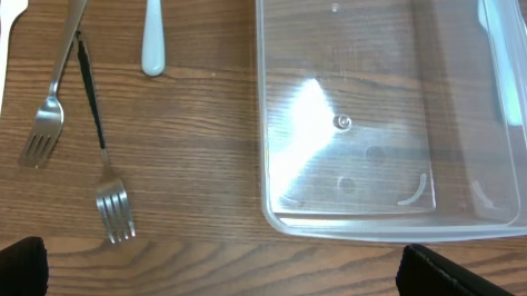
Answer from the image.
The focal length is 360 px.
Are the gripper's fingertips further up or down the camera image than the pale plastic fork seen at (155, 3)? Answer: The gripper's fingertips are further down in the camera image.
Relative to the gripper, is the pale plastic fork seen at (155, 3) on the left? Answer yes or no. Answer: yes
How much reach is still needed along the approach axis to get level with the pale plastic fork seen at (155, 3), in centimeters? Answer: 30.5 centimeters along the approach axis.
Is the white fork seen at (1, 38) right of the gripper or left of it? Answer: Left, judging by the image.
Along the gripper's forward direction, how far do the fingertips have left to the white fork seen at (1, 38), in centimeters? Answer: Roughly 27.5 centimeters ahead of the tips.
